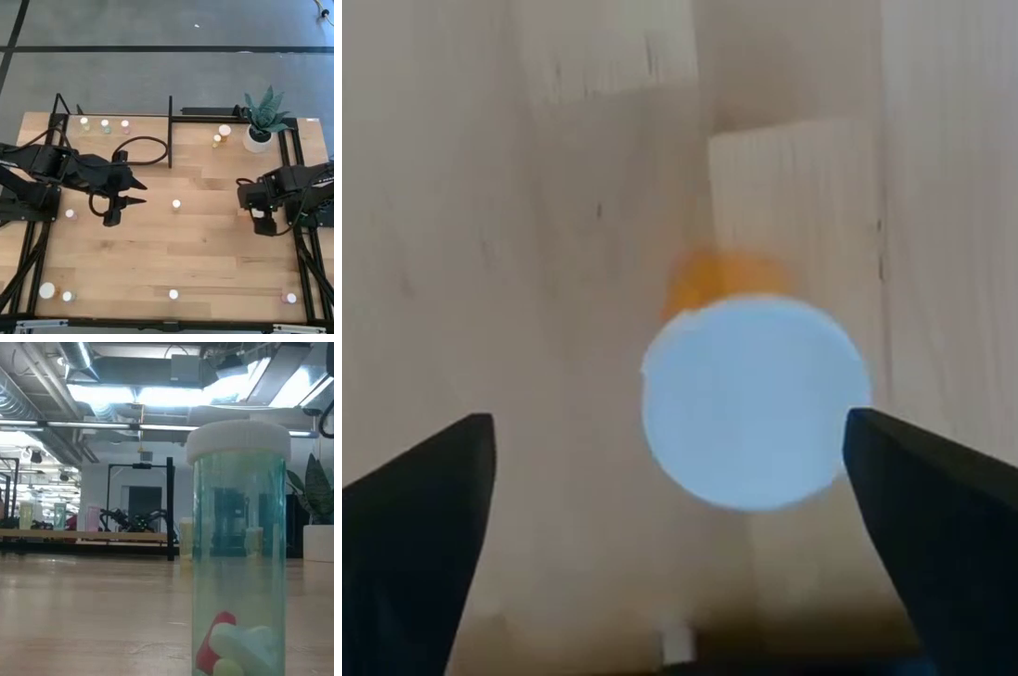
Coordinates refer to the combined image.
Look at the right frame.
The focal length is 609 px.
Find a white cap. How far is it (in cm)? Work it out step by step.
Pixel: (753, 399)
Opposite edges: (643, 403), (870, 403)
Size in pixels = 870 − 643 = 227 px
Real size ≈ 4.3 cm
Depth = focal length × real size / size in pixels = 609 × 4.3 / 227 = 11.5 cm
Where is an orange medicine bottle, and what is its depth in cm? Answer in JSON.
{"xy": [726, 282], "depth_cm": 17.7}
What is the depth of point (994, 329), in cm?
17.5
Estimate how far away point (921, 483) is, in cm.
8.5
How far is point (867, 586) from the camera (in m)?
0.209
